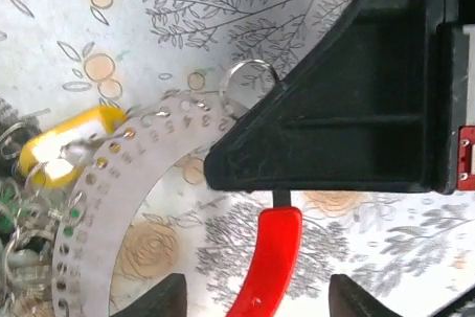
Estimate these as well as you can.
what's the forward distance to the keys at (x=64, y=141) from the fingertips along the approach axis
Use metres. 0.064 metres
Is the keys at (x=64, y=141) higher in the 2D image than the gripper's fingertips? yes
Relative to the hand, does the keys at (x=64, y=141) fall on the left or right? left
